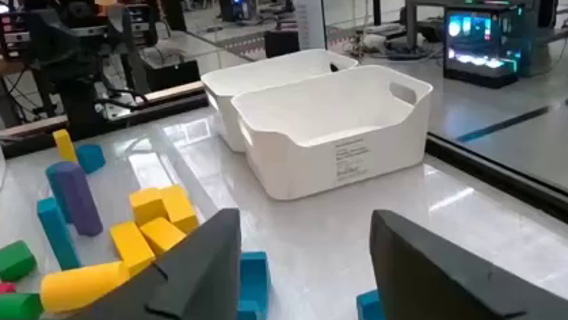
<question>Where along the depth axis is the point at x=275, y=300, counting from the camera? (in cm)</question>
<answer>32.0 centimeters</answer>
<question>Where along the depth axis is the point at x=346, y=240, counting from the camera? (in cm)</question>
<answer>37.4 centimeters</answer>
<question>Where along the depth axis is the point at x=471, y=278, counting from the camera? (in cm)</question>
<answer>7.1 centimeters</answer>
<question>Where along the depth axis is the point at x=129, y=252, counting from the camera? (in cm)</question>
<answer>36.1 centimeters</answer>
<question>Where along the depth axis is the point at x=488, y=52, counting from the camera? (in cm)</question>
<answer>297.2 centimeters</answer>
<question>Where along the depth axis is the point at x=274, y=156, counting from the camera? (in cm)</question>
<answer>42.8 centimeters</answer>
